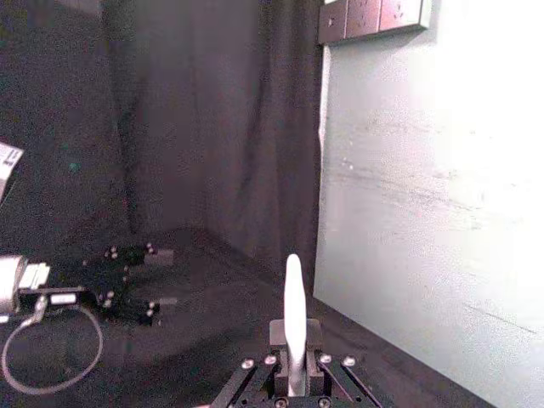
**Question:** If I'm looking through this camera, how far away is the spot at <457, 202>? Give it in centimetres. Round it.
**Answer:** 64cm.

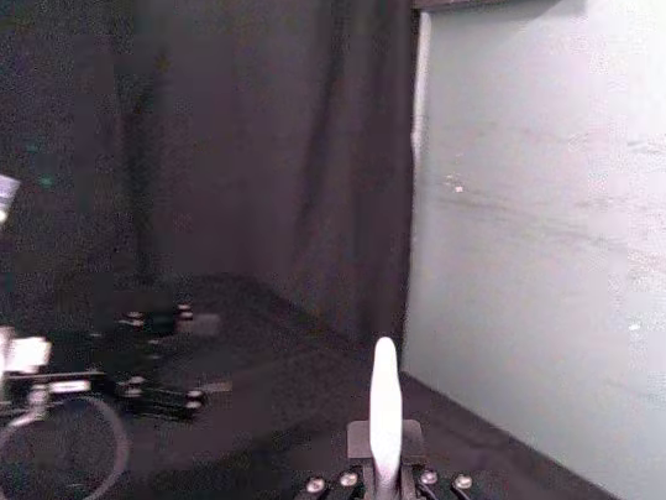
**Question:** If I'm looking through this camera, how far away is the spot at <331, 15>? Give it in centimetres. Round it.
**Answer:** 79cm.

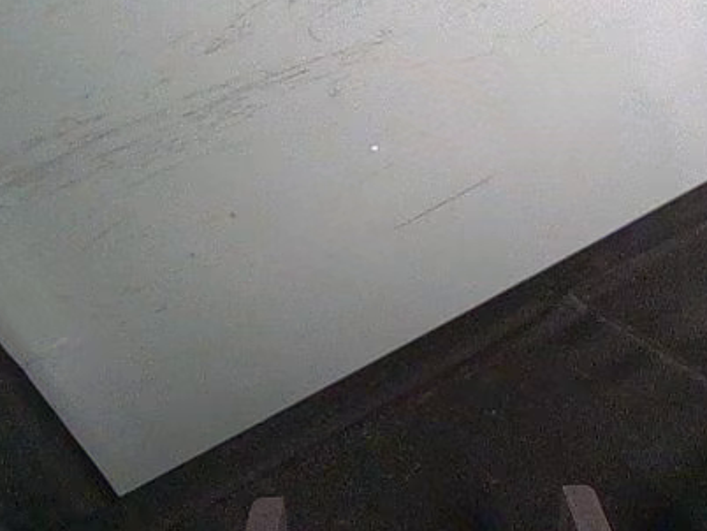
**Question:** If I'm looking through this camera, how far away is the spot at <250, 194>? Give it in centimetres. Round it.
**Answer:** 67cm.

